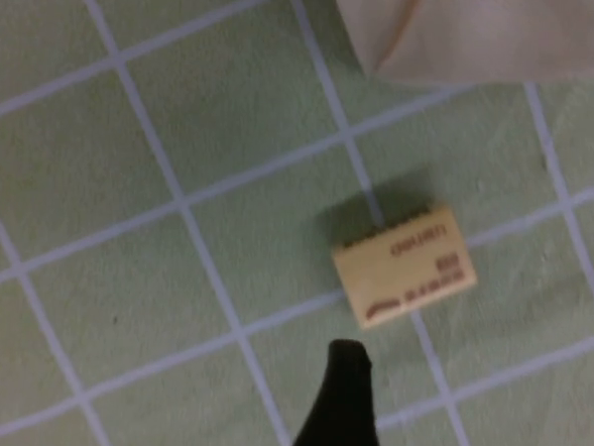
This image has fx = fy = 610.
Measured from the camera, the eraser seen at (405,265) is 17 cm away.
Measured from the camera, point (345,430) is 8 cm away.
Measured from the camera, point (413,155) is 17 cm away.
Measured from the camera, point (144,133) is 17 cm away.
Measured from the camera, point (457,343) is 18 cm away.
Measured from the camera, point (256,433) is 18 cm away.
